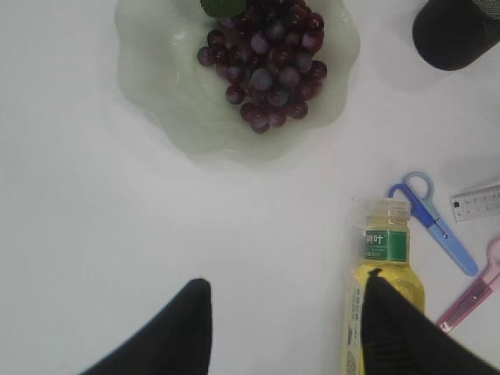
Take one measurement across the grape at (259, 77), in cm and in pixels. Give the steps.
Actual size ~ 1.9 cm
Edges: (253, 72), (269, 87)
Size in the image = sqrt((269 - 253)**2 + (87 - 72)**2) = 22 px
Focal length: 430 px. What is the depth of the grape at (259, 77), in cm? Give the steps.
Distance from the camera = focal length * actual size / size in the image = 430 * 1.9 / 22 = 37.1 cm
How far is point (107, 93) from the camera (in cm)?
43.4
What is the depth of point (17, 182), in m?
0.42
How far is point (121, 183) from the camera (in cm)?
42.6
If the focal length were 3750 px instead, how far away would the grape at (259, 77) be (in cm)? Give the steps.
Distance from the camera = focal length * actual size / size in the image = 3750 * 1.9 / 22 = 323.9 cm
